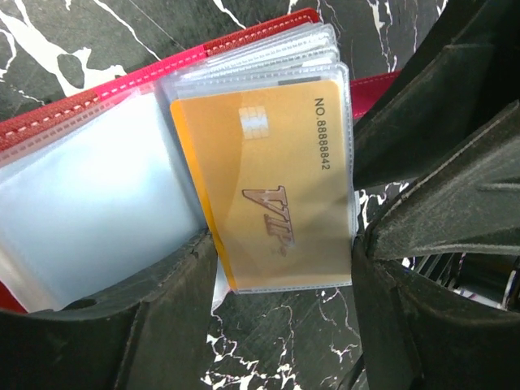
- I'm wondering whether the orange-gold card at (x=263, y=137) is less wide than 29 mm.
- no
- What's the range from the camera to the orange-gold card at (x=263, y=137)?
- 109 mm
